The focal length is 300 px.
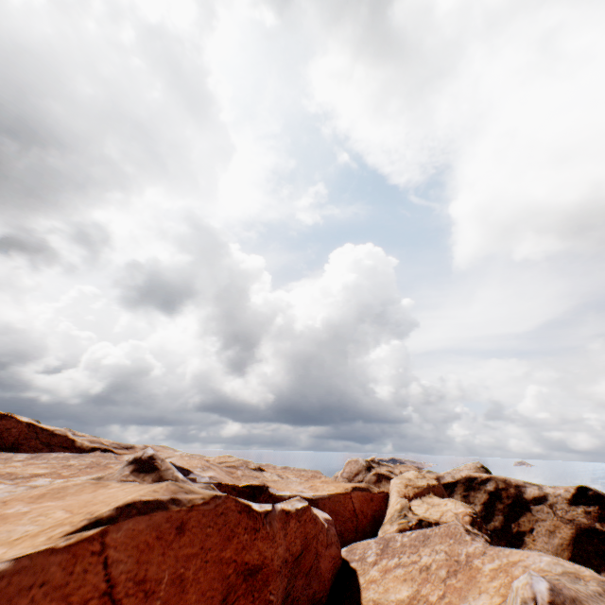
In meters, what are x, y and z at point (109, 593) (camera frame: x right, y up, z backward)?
(-4.96, -7.45, -7.75)

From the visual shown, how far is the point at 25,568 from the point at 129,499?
2691mm

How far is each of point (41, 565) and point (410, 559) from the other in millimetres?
21356

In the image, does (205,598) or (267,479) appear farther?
(267,479)

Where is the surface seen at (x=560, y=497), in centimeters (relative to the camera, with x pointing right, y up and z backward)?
(3076, -2331, -3612)

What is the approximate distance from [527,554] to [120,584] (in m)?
20.0

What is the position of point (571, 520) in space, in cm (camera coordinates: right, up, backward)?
(3017, -2445, -3394)

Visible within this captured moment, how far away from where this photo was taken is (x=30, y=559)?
6762 mm

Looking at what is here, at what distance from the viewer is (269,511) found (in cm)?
1470

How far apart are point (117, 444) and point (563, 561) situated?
196 feet

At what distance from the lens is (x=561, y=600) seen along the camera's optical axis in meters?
11.8

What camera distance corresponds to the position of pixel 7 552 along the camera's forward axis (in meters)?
7.10

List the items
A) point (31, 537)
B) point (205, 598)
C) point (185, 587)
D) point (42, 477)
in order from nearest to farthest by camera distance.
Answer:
point (31, 537), point (185, 587), point (205, 598), point (42, 477)

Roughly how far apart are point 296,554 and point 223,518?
27.1 feet

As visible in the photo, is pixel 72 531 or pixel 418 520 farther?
pixel 418 520

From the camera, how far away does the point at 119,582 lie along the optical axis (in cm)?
800

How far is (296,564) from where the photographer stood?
671 inches

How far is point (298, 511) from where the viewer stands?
1723 centimetres

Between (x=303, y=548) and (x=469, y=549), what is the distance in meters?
10.2

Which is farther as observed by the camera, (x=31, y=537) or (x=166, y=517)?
(x=166, y=517)

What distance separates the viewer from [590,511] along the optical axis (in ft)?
111

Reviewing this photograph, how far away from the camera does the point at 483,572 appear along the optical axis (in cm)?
1666

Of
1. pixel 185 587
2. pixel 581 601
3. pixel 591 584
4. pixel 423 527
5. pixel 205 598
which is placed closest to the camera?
pixel 185 587
